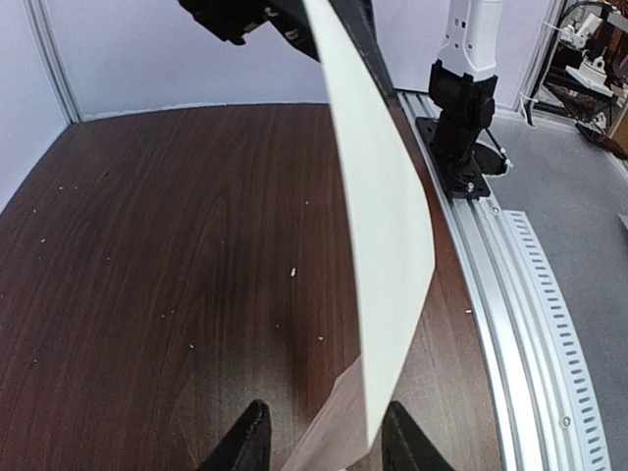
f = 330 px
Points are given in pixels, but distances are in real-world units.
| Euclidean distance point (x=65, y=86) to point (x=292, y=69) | 0.512 metres |
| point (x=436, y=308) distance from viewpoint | 0.312 metres |
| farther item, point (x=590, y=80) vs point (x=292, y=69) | point (x=590, y=80) |
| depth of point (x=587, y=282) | 0.330 metres |
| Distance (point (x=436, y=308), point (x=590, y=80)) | 1.181 metres |
